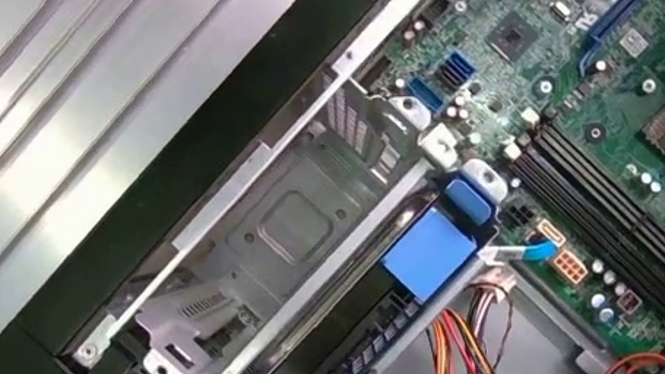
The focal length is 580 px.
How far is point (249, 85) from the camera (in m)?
0.180
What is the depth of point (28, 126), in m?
0.360
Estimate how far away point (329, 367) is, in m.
0.206
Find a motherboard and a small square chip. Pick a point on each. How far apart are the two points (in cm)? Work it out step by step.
Motherboard: at (604, 53), depth ≈ 33.1 cm
Small square chip: at (512, 35), depth ≈ 32.9 cm
Difference in the image plane ≈ 5.5 cm
Depth difference = 33.1 - 32.9 = 0.2 cm
Straight-line distance = √(difference in the image plane² + depth difference²) = √(5.5² + 0.2²) = 5.5 cm
